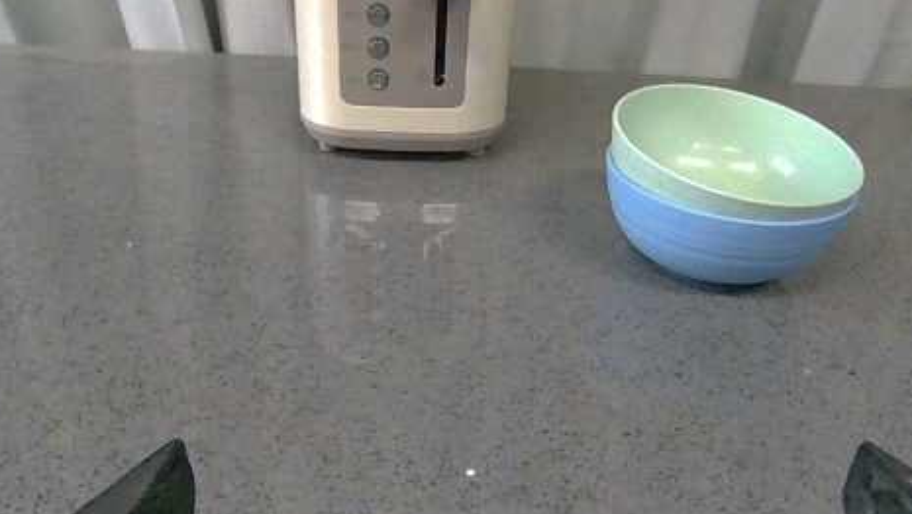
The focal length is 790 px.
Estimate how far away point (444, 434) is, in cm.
32.7
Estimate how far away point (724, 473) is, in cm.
31.4
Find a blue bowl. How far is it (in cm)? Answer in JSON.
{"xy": [724, 250], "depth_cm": 39.6}
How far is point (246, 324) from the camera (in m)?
0.39
